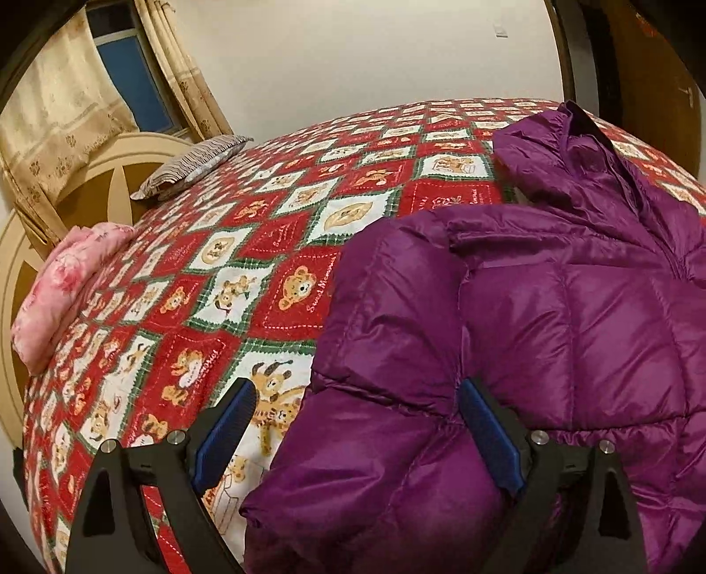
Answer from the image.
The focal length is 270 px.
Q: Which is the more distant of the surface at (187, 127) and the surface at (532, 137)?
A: surface at (187, 127)
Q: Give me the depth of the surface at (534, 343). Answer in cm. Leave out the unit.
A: 9.3
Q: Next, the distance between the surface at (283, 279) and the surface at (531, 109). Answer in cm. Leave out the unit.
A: 80.0
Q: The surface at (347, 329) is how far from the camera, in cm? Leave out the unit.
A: 11.1
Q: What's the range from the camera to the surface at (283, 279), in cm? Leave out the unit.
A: 21.7
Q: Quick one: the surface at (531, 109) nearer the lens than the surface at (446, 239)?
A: No
